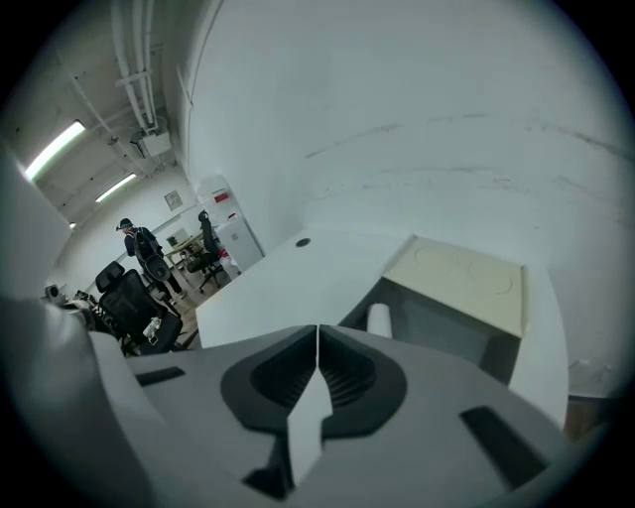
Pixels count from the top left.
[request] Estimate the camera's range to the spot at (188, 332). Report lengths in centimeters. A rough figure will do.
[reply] 133 cm
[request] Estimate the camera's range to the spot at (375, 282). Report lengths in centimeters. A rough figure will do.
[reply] 24 cm
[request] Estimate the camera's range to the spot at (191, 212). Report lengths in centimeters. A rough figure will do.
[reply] 366 cm
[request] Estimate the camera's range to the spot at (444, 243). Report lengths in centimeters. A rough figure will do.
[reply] 24 cm
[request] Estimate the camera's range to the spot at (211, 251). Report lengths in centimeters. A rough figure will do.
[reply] 198 cm
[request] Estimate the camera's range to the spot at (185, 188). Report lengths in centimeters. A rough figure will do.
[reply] 335 cm
